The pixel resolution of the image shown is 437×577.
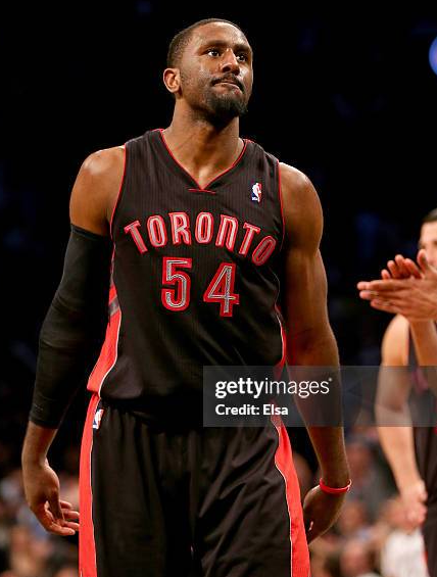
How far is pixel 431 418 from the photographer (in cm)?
889

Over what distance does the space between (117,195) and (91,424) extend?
60 cm

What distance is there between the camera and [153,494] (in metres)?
5.14

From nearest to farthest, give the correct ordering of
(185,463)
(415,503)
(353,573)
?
1. (185,463)
2. (415,503)
3. (353,573)

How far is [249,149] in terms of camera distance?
5.66 metres

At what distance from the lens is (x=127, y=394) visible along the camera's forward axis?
5.22 metres

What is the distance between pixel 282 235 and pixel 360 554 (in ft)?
22.6

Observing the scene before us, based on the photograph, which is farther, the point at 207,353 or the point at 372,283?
the point at 372,283

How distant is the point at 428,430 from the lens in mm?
8911

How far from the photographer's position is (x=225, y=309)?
5.23m

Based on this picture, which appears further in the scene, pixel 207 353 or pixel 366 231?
pixel 366 231

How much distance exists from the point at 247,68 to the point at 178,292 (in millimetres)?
730

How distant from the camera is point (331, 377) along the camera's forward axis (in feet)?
18.6

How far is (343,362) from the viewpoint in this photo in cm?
1751

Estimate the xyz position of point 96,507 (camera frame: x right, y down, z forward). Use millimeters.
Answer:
(-310, 555, 5211)

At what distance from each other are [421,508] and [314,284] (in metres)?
3.40

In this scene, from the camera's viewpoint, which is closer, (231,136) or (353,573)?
(231,136)

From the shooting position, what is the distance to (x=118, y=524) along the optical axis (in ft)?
16.9

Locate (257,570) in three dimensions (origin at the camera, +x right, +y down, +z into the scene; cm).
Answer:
(10, 69, 501)

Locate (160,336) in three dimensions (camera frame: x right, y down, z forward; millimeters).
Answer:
(-147, 122, 5231)

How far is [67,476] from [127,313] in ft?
39.3

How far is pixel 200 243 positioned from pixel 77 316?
1.55 feet

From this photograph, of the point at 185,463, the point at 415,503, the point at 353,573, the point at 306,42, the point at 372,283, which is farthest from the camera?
the point at 306,42
